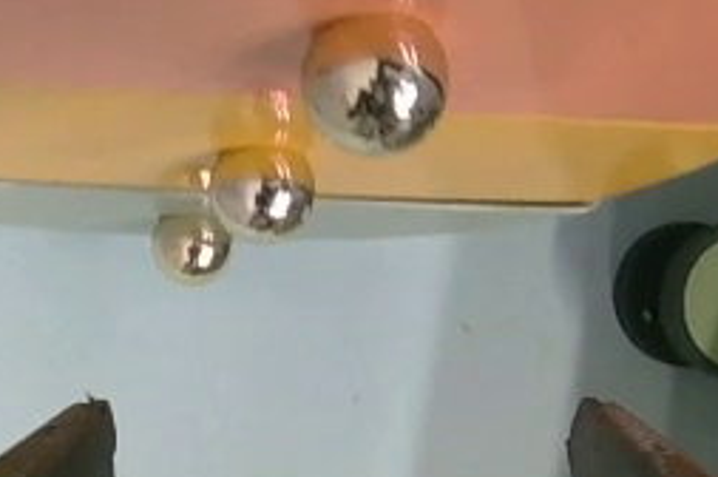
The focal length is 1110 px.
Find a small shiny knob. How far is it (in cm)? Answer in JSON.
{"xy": [373, 78], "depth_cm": 16.5}
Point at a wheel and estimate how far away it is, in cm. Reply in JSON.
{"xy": [713, 299], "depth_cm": 37.1}
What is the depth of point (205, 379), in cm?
36.4
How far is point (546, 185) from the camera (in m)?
0.281
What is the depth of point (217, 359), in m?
0.365
